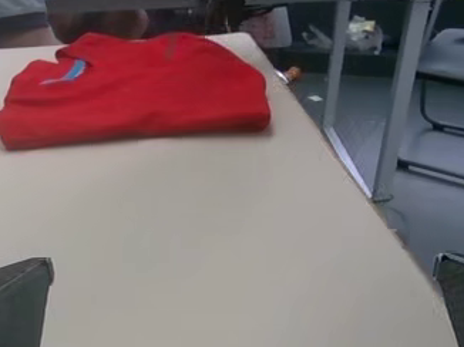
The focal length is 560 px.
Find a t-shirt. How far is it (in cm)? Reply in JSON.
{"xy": [133, 94], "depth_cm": 45.6}
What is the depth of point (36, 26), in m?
0.929
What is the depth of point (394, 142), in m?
1.273
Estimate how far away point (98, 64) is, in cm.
51.1
